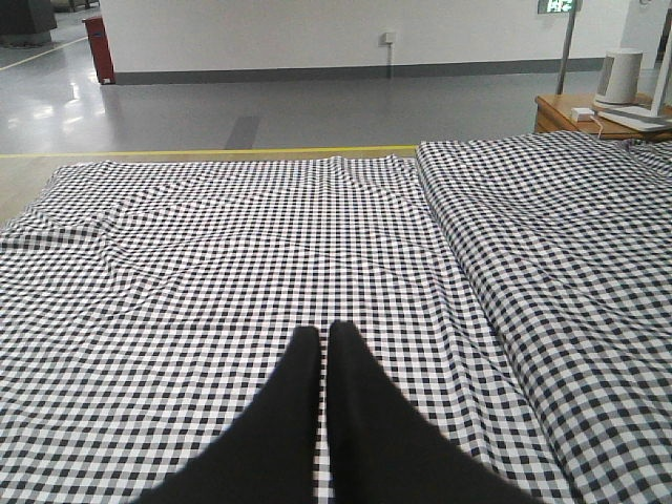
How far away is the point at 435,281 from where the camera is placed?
92.1 cm

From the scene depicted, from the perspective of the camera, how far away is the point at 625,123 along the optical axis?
1.65m

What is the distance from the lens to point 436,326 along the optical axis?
2.670 ft

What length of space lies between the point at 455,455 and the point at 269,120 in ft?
12.15

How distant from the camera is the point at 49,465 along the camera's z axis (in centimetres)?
61.6

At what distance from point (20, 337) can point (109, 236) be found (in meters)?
0.32

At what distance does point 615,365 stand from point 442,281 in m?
0.34

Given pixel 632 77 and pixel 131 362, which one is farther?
pixel 632 77

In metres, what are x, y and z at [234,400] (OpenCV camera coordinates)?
(-0.119, 0.229, 0.696)

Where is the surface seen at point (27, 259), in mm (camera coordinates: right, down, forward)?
(-587, 60, 1037)

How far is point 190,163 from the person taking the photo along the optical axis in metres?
1.51

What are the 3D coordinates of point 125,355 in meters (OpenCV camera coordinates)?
(-0.297, 0.189, 0.781)

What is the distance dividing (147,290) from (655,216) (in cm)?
91.3

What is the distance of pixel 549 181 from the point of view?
1.12m

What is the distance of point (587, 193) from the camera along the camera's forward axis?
1.04 m

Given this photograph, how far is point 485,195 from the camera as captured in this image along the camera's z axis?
1.11 m

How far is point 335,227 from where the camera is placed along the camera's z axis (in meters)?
1.12

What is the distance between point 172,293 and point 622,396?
27.16 inches

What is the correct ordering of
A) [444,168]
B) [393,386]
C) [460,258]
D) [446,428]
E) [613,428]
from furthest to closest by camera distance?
[444,168]
[460,258]
[446,428]
[613,428]
[393,386]

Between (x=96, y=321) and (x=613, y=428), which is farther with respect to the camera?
(x=96, y=321)

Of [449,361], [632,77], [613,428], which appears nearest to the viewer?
[613,428]

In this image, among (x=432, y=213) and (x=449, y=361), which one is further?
(x=432, y=213)

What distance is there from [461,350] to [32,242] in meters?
0.88
